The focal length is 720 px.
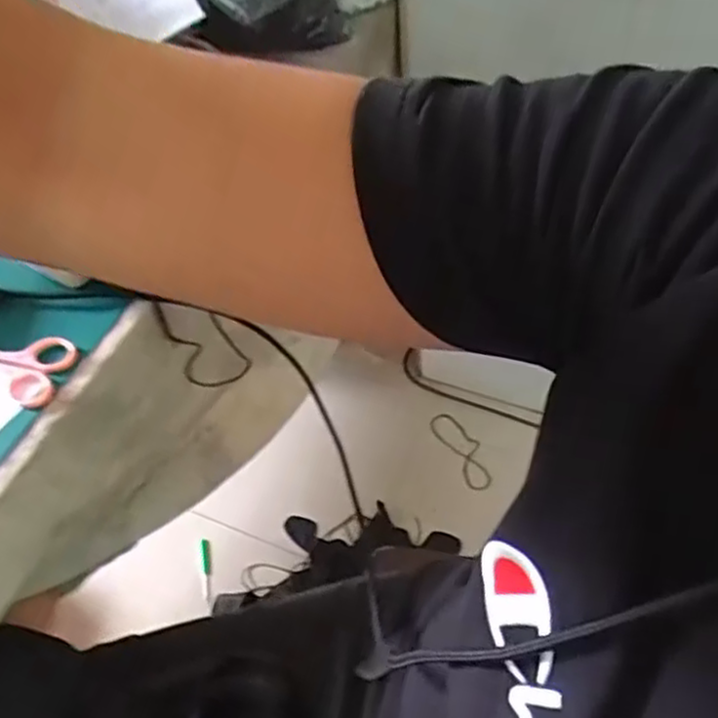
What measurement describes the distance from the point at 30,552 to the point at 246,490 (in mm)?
811

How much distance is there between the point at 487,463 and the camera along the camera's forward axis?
1.263 meters

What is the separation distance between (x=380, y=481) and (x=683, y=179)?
1119 millimetres

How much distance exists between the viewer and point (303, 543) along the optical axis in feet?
4.088

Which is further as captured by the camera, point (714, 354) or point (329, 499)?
point (329, 499)

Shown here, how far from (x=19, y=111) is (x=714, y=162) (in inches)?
7.88

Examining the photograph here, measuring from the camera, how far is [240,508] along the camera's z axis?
50.77 inches

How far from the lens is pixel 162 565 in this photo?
3.977 ft

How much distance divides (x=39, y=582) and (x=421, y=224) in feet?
1.782

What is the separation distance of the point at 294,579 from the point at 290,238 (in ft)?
3.416

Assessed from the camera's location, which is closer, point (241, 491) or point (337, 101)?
point (337, 101)

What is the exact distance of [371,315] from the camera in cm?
25.9

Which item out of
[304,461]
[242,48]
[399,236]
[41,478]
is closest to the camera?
[399,236]

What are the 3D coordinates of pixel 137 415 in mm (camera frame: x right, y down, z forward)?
(-181, 46, 588)

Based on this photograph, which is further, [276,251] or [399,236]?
[276,251]

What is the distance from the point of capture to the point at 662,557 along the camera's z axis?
213 millimetres

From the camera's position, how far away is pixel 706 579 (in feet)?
0.661

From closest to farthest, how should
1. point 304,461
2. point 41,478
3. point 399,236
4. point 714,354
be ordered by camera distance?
point 714,354 < point 399,236 < point 41,478 < point 304,461

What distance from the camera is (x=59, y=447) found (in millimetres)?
514

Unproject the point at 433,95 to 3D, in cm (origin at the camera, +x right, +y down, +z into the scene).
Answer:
(2.3, -8.3, 23.0)

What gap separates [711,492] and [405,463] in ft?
3.541

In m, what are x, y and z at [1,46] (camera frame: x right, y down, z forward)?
(-0.106, -0.093, 0.215)

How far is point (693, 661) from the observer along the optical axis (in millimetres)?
219
